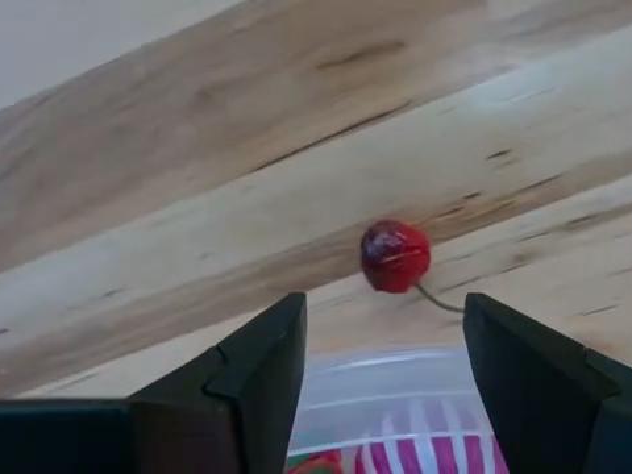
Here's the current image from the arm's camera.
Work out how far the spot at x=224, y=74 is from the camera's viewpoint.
12.5cm.
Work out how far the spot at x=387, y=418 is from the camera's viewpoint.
16.5cm.
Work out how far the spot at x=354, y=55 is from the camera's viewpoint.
12.0cm.
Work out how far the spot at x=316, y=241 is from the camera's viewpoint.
14.1cm.
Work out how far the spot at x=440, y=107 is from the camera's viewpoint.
12.3cm.
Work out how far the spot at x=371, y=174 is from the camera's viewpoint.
13.2cm.
